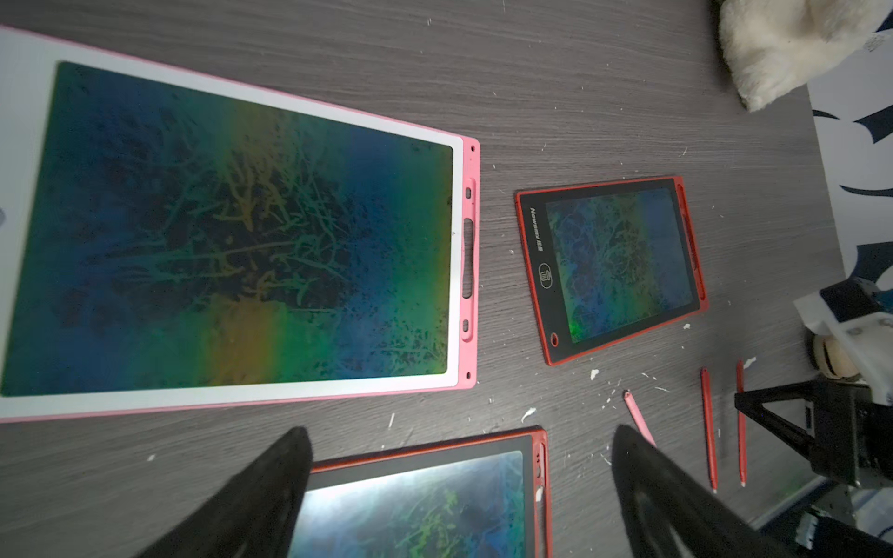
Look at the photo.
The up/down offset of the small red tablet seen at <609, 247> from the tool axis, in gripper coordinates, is 29 mm down.
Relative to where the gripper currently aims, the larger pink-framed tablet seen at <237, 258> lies 132 mm to the left and 8 mm up.
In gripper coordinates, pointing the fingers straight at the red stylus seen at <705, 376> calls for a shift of 271 mm to the right and 156 mm down.
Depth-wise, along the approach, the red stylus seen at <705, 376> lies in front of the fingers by 187 mm.
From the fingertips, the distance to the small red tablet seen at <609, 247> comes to 269 mm.
